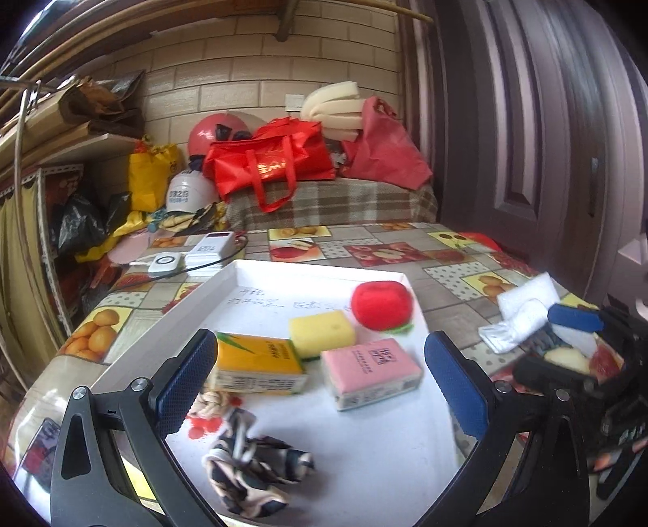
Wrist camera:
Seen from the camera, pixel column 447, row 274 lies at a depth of 17 inches.
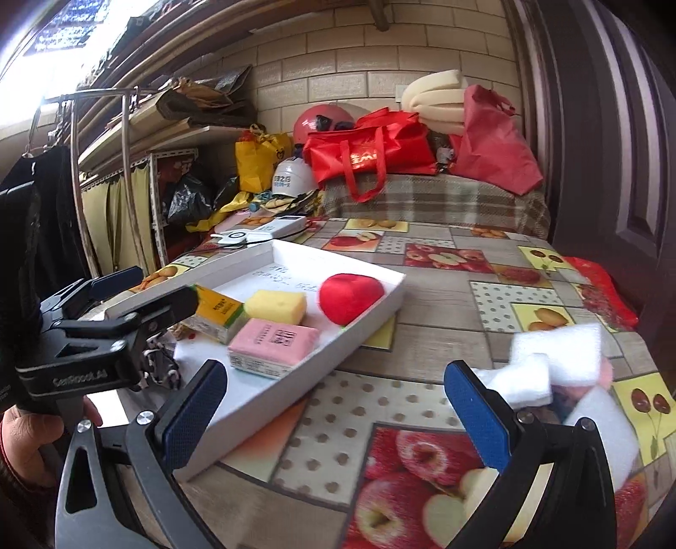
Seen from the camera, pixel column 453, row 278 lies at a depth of 14 inches.
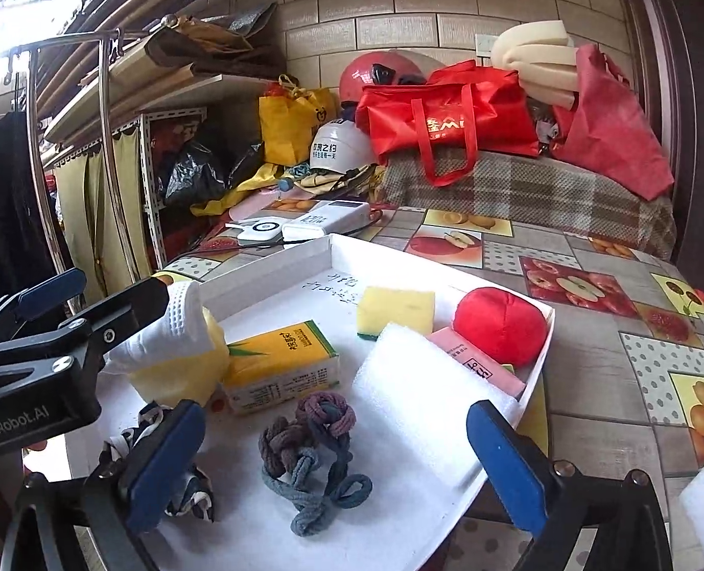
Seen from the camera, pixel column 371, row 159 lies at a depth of 32 inches.
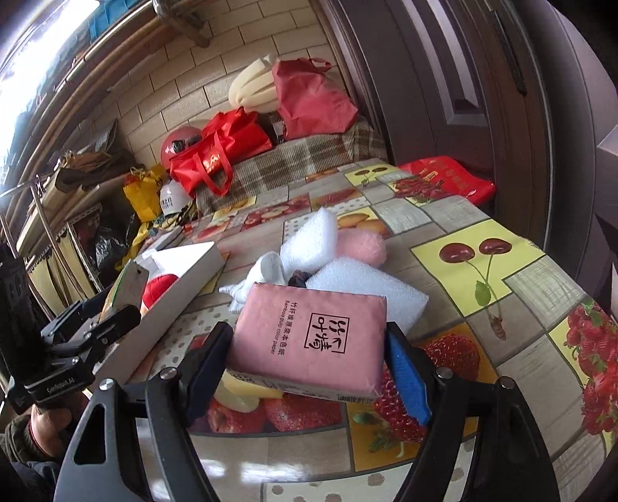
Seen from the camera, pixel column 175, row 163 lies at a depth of 31 inches.
